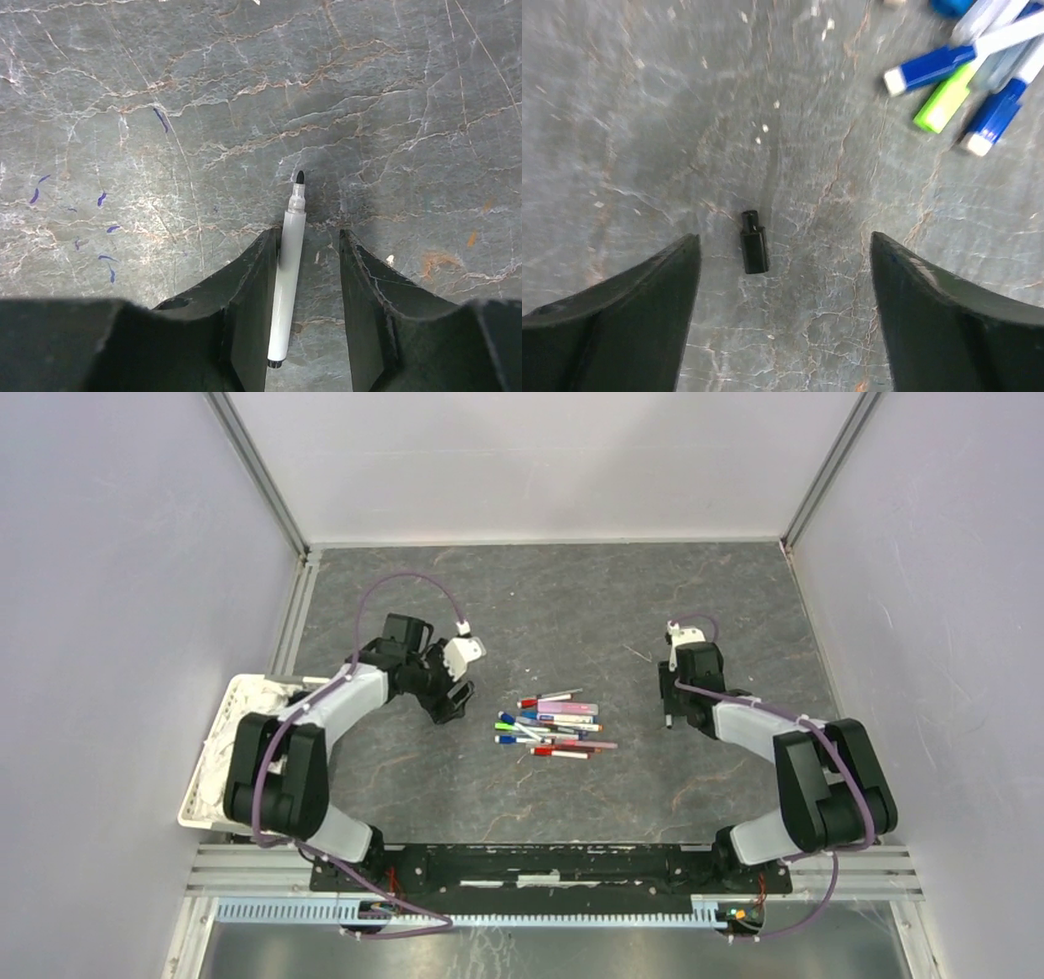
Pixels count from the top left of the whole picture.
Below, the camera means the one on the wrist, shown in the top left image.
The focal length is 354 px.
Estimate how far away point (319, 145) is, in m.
0.15
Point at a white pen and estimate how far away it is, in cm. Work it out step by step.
Pixel: (287, 278)
Endpoints: (274, 366), (301, 172)
Apparent span = sqrt((301 - 274)**2 + (366 - 172)**2) = 196 px
True span ~ 8.9 cm
Depth = focal length * true span / apparent span = 354 * 8.9 / 196 = 16.1 cm
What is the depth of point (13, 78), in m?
0.14
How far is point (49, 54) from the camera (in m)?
0.14
